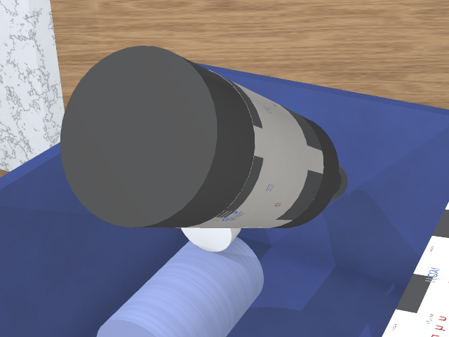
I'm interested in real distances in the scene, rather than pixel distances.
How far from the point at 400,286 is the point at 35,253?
31.8cm

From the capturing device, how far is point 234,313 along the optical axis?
46.3 centimetres

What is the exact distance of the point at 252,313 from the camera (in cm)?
57.1

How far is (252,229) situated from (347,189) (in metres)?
0.114

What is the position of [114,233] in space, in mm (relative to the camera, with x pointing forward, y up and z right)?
(547, -52, -89)

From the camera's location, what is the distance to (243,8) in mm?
3075

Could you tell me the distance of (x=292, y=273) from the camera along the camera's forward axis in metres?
0.618

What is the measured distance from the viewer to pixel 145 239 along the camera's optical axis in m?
0.593

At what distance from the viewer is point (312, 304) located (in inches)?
22.84

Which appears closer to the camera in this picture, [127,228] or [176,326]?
[176,326]

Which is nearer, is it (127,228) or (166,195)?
(166,195)

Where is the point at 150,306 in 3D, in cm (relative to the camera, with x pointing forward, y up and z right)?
(42.4, -8.6, -4.6)

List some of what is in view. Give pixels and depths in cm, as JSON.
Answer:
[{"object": "bottle", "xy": [191, 149], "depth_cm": 27.2}]

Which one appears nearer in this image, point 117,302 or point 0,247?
point 0,247

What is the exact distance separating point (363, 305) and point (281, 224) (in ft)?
0.680

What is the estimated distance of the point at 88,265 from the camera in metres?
0.526

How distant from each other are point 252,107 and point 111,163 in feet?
0.233

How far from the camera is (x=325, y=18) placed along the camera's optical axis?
10.200ft
